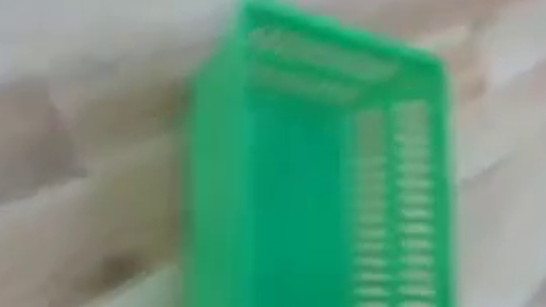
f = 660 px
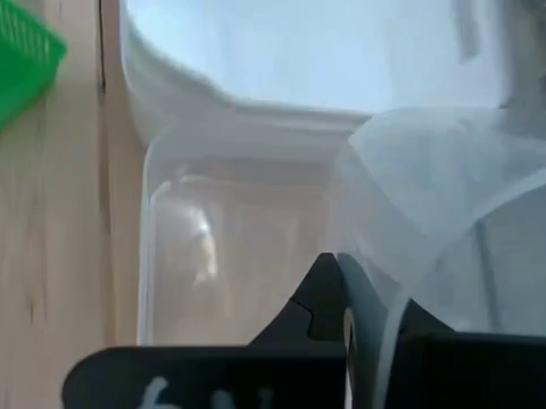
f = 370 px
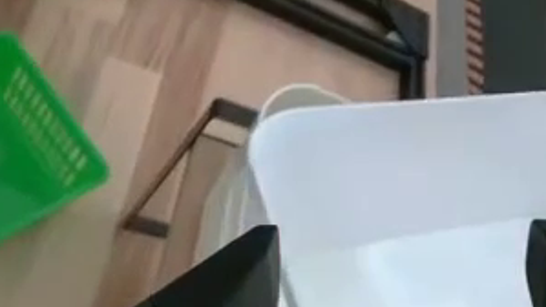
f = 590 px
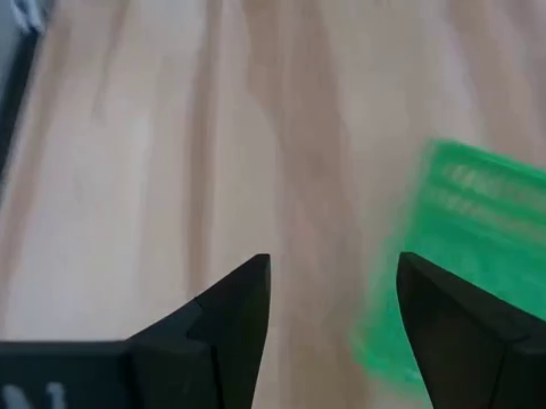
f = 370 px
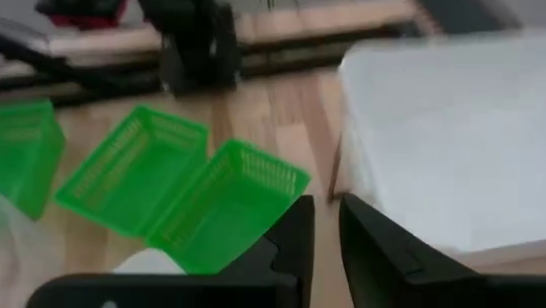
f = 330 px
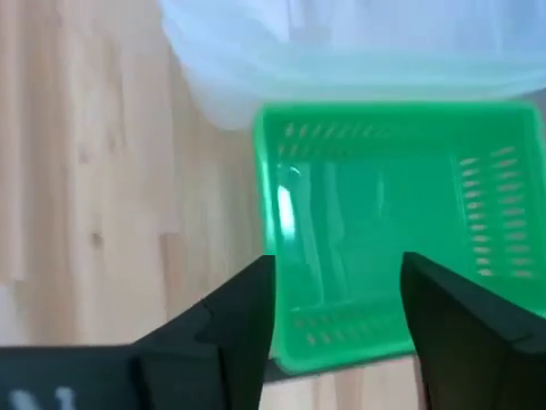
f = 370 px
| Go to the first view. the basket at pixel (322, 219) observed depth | 0.301 m |
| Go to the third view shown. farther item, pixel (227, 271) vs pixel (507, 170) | Pixel (507, 170) |
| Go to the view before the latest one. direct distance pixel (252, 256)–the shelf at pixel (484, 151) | 0.286 m |
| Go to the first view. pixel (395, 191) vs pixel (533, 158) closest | Pixel (395, 191) |
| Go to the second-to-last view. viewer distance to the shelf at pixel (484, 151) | 0.276 m |
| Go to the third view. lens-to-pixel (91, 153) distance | 0.380 m |
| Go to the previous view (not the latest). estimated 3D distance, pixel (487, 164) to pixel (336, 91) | 0.268 m |
